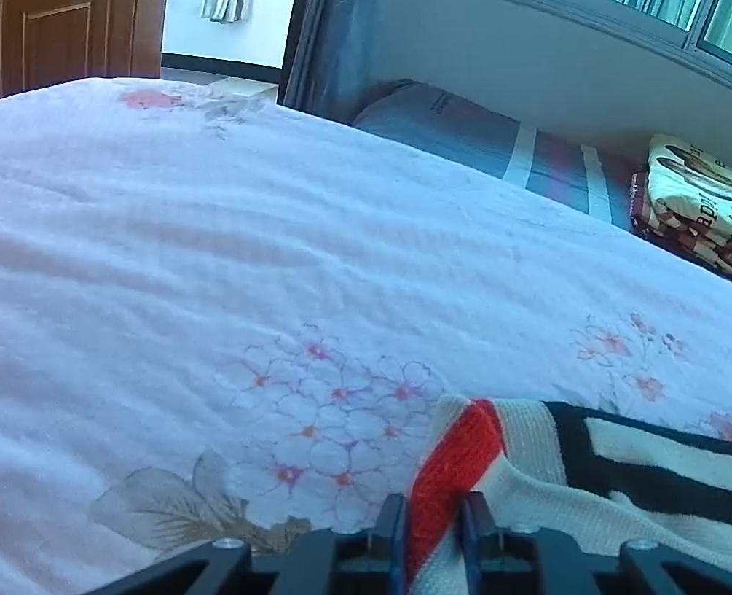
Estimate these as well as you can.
Q: Estimate how far the bed seen at (159, 290) lies from point (92, 155) in the physical scene.
A: 0.157 meters
Q: Range to point (698, 235)?
A: 1.004 meters
Q: Give the depth of point (709, 257) relative to the camera.
A: 1.003 meters
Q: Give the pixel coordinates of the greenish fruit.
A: not in the image
Q: Depth of the striped sweater seen at (669, 466) from the viewer?
A: 0.179 meters
